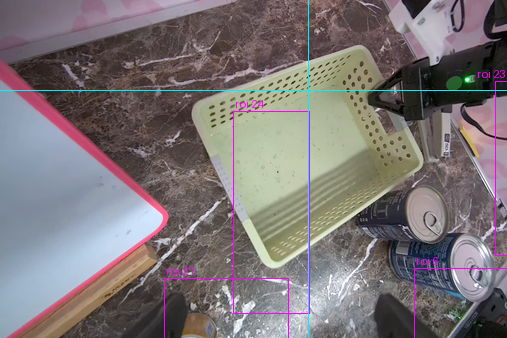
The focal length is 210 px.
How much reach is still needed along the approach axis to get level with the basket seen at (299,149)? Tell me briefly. Approx. 289 millimeters.
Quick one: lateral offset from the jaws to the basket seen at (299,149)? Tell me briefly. I'd say 34 millimeters right.
